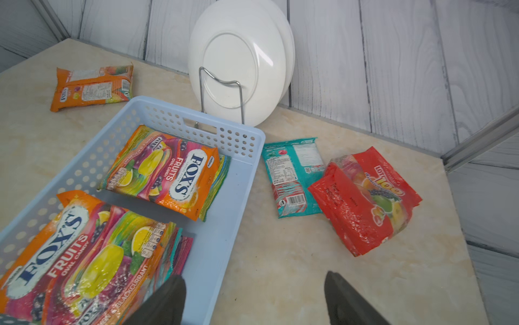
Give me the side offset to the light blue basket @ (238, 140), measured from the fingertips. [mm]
I'd say 35 mm left.
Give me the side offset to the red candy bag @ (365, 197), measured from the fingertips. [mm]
I'd say 177 mm right.
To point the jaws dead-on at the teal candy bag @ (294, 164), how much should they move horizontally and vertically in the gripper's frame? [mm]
It's 76 mm right and 61 mm down in the gripper's frame.
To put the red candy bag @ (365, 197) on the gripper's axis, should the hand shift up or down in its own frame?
For pointing at the red candy bag @ (365, 197), the required vertical shift in the end effector's frame is down.
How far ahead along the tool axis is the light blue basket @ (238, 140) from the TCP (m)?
0.267 m forward.
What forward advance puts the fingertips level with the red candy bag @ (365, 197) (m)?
Around 0.190 m forward.
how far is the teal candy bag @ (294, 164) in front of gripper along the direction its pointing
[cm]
Looks like 27.4 cm.
